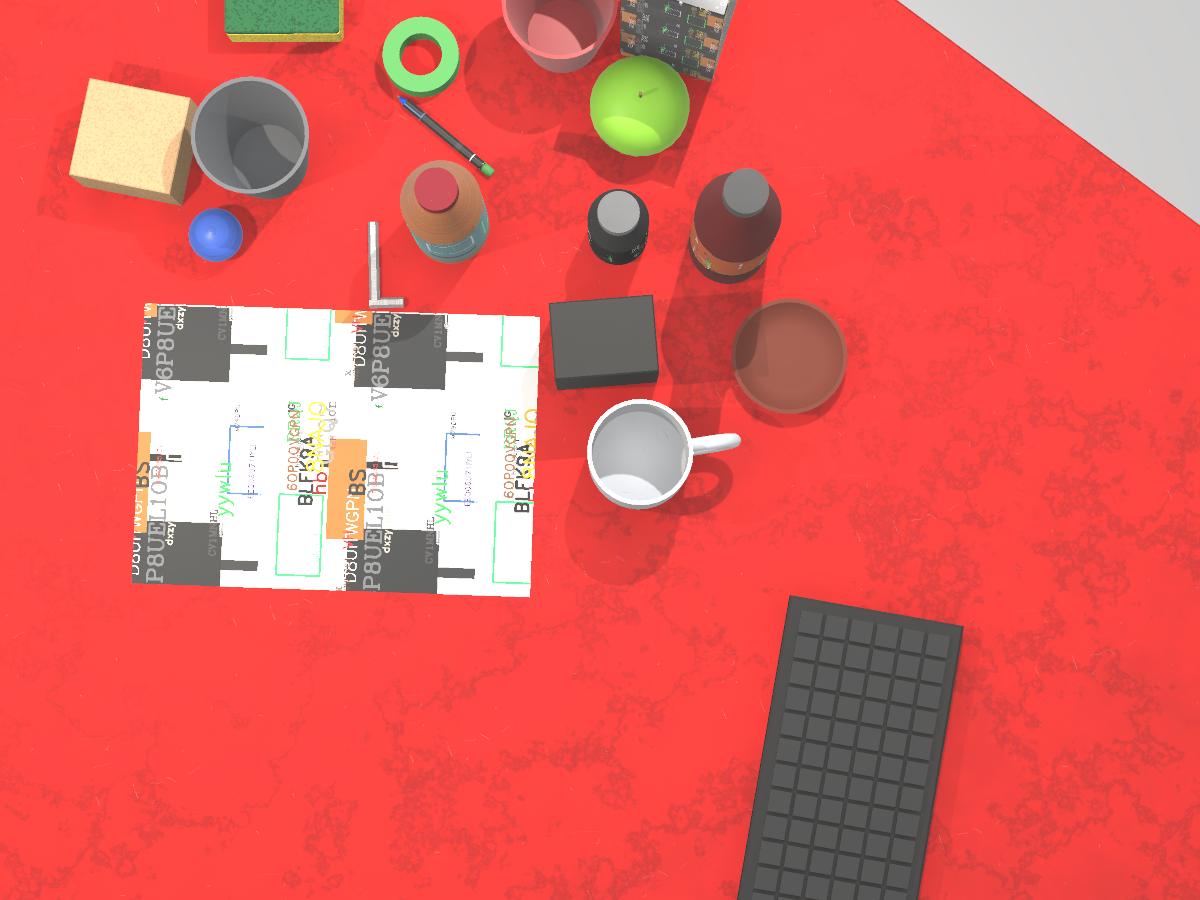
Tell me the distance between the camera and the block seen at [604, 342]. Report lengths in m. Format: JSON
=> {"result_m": 1.70}
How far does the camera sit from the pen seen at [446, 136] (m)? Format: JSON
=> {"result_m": 1.79}
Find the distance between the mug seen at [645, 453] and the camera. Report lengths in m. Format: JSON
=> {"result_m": 1.78}
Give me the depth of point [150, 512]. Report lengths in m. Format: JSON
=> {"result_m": 1.78}
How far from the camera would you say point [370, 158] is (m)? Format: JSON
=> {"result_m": 1.80}
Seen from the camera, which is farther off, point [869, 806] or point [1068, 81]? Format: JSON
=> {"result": "point [1068, 81]"}
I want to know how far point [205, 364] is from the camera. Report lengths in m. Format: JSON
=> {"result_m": 1.79}
